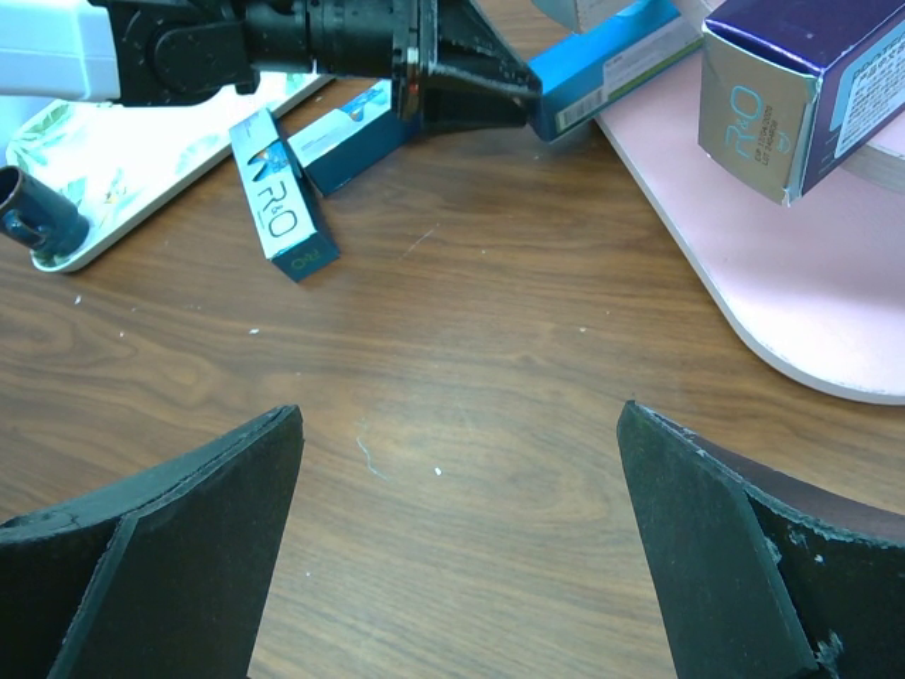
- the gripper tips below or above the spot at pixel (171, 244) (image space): below
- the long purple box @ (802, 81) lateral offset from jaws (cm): 9 to the right
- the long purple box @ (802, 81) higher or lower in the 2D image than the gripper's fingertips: higher
